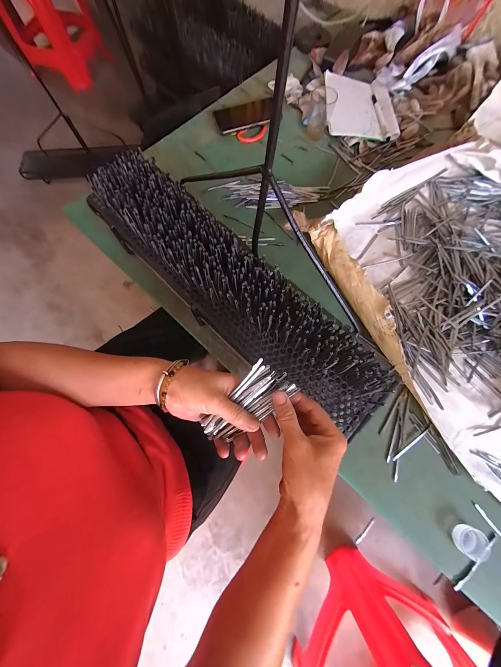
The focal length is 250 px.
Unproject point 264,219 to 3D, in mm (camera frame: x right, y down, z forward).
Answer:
(31, -250, 546)

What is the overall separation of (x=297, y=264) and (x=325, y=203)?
0.18 meters

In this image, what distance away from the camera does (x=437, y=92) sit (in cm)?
66.1

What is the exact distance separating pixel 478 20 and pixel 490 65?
0.15 meters

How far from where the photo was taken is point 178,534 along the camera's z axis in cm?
37.4

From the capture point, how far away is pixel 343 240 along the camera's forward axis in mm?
524

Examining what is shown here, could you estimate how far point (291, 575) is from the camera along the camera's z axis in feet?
0.75

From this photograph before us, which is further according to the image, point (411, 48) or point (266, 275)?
point (411, 48)

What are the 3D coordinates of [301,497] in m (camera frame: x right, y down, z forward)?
(0.048, 0.156, 0.236)

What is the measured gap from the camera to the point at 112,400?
0.30 meters

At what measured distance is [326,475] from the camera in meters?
0.24

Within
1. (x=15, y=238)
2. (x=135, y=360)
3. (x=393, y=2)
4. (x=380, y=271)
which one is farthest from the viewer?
(x=15, y=238)

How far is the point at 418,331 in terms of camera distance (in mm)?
467

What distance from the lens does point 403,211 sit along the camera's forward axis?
56.1 cm

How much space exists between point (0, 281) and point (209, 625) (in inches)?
67.86

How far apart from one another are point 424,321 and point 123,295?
1140 mm

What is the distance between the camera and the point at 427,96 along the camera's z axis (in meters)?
0.67

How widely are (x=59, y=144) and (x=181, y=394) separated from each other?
1776mm

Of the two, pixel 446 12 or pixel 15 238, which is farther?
pixel 15 238

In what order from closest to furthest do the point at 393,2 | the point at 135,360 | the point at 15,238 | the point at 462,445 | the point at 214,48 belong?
the point at 135,360 < the point at 462,445 < the point at 393,2 < the point at 214,48 < the point at 15,238

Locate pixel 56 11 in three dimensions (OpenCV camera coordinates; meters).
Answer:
(-1.185, -1.967, 1.515)

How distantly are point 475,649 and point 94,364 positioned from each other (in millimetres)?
1311

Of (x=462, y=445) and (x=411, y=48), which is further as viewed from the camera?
(x=411, y=48)
